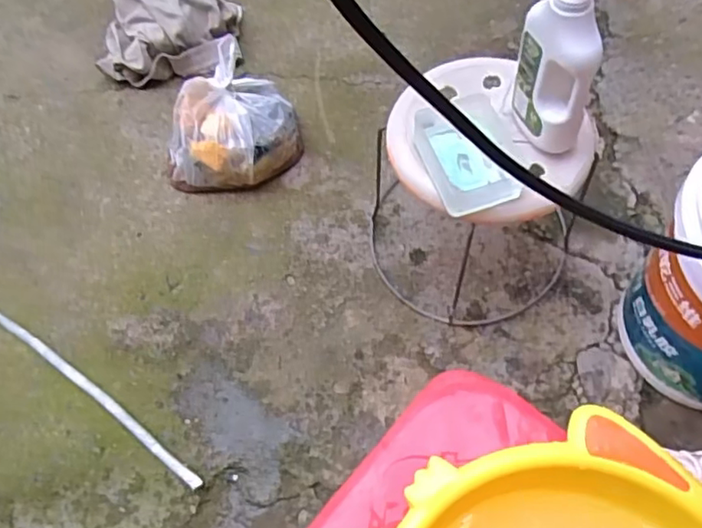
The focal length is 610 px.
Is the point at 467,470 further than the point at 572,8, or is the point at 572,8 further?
the point at 572,8

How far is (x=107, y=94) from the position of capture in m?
1.31

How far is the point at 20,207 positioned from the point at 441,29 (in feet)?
3.22

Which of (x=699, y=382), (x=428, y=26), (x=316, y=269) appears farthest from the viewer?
(x=428, y=26)

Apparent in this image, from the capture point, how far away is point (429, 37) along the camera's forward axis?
1397 millimetres

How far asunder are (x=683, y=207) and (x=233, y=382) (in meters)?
0.71

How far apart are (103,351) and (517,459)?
2.724 feet

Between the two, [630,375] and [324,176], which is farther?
[324,176]

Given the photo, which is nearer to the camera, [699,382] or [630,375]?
[699,382]

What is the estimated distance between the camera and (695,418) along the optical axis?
938mm

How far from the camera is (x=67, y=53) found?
1338 mm

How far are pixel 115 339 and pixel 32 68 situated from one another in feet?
2.29

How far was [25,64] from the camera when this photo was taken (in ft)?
4.46

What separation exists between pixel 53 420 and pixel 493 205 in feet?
2.52

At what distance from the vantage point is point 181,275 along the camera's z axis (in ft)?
3.64

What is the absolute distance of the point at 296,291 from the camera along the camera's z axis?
3.574ft

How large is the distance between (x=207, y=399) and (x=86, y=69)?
31.16 inches

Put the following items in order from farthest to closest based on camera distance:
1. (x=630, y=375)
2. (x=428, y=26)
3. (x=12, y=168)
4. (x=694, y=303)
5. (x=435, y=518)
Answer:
(x=428, y=26), (x=12, y=168), (x=630, y=375), (x=694, y=303), (x=435, y=518)

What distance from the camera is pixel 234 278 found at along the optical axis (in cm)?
110.3

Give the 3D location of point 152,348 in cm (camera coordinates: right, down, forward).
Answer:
(-33.9, 14.4, 104.4)

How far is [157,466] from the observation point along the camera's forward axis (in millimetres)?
950

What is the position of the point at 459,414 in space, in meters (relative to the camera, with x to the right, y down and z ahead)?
(0.087, 0.121, 0.492)

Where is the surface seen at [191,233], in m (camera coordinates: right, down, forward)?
(-0.297, -0.056, 1.136)
